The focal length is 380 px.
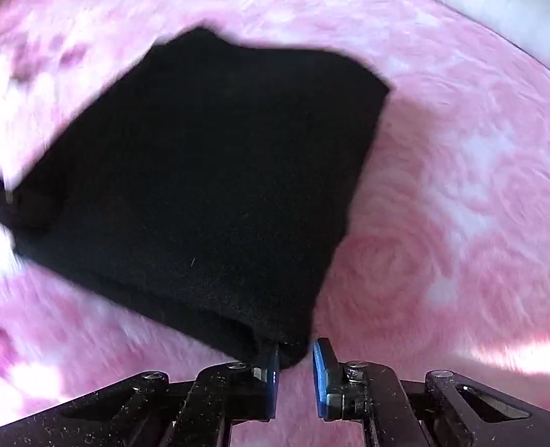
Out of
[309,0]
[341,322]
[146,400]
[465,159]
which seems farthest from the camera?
[309,0]

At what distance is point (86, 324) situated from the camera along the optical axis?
198 mm

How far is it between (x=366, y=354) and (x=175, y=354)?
0.106 m

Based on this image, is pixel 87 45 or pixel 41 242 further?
pixel 87 45

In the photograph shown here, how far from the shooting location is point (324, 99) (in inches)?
10.74

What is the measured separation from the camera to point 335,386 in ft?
0.299

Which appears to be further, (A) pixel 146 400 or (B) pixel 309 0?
(B) pixel 309 0

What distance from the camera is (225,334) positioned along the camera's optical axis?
167mm

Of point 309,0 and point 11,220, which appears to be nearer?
point 11,220

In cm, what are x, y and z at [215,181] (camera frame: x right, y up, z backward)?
(-3.1, 2.2, -19.8)

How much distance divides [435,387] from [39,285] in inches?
8.95

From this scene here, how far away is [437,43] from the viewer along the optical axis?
0.471 meters

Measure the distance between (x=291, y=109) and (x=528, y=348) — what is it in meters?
0.231

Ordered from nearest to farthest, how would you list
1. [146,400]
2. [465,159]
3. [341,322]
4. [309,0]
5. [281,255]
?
[146,400]
[281,255]
[341,322]
[465,159]
[309,0]

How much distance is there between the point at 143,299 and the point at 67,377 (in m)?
0.066

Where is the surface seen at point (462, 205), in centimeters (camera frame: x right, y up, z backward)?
(14.9, 1.7, -28.1)

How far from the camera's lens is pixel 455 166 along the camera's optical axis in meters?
0.309

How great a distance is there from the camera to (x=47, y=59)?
0.399 m

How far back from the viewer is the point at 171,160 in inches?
8.08

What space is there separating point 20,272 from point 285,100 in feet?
0.713

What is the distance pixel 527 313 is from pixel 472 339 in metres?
0.054

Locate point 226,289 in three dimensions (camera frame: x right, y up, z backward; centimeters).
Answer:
(-2.1, -2.8, -16.3)

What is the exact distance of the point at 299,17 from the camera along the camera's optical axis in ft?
1.641
